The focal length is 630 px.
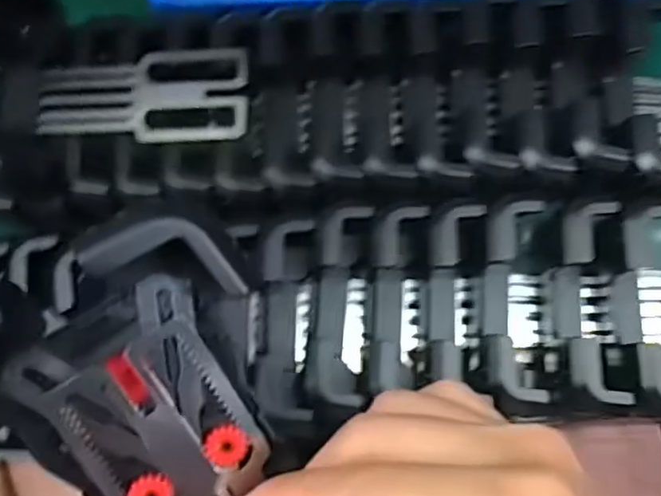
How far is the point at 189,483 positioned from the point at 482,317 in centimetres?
15.3

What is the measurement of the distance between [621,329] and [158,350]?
20.2 cm

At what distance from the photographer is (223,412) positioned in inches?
7.15

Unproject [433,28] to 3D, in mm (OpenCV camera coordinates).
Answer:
(49, -103, 298)

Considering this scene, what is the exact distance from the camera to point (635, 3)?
11.41 inches

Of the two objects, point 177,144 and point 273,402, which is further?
point 177,144

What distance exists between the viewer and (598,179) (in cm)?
27.2

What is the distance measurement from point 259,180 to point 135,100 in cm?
7.1

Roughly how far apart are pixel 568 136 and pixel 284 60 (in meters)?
0.136

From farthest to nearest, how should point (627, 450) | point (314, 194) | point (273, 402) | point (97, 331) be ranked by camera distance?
point (627, 450) → point (314, 194) → point (273, 402) → point (97, 331)

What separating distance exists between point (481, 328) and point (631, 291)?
2.86 inches

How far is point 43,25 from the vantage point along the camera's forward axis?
0.324m

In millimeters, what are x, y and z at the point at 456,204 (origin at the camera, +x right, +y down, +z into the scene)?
(55, -19, 272)

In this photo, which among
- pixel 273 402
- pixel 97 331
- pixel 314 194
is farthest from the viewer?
pixel 314 194

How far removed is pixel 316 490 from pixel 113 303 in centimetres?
7.6

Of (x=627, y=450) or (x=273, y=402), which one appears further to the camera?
(x=627, y=450)

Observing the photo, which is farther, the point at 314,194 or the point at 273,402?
the point at 314,194

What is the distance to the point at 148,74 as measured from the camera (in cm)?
30.7

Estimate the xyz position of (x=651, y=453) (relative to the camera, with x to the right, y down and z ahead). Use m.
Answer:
(0.215, 0.137, 0.398)

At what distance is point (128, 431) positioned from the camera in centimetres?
17.7

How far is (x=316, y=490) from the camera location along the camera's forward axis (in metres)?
0.150

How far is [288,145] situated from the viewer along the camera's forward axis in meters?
0.289

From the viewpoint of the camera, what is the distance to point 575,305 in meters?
0.280
